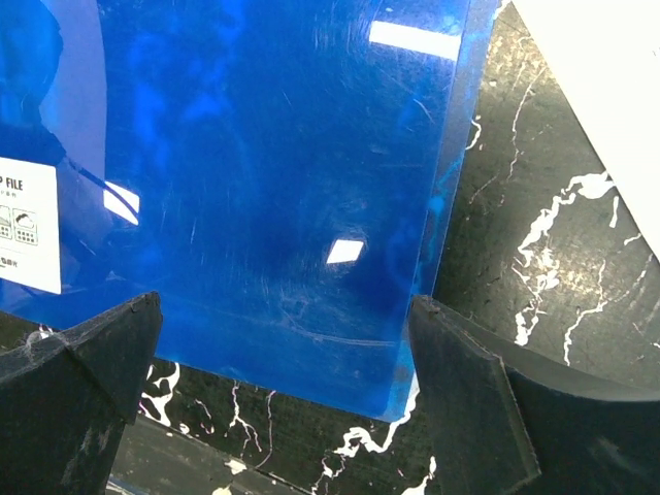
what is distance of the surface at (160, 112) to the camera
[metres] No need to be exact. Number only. 0.21
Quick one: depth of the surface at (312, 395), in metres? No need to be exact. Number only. 0.23
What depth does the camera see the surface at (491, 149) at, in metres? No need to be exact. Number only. 0.17
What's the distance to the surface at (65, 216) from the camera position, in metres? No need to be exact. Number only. 0.24
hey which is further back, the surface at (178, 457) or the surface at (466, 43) surface at (178, 457)
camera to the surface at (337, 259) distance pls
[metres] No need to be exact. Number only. 0.20
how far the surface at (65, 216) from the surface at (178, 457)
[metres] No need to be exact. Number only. 0.16
